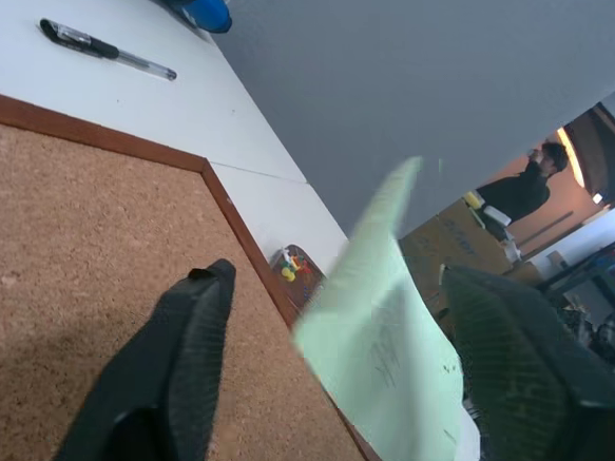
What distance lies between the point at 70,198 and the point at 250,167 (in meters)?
0.27

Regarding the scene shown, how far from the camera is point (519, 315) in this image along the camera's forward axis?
74 millimetres

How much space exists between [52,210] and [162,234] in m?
0.06

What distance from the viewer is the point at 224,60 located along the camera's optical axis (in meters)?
0.64

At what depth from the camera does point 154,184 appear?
252 mm

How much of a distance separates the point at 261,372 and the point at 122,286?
8.7cm

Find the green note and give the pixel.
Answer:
(383, 345)

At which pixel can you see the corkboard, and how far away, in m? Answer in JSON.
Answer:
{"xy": [61, 239], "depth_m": 0.166}

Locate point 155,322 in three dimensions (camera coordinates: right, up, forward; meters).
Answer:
(-0.027, -0.017, 0.074)

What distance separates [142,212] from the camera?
0.22 metres

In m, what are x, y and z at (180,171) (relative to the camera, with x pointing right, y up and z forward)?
(-0.089, 0.041, 0.293)

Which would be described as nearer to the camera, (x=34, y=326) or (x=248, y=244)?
(x=34, y=326)

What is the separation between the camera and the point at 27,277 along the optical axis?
0.14 m

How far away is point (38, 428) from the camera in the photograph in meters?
0.12

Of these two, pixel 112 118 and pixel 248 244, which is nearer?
pixel 112 118

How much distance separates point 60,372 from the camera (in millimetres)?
133

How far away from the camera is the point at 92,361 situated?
144 millimetres

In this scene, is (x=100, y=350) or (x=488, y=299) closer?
(x=488, y=299)

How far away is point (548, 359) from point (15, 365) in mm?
141
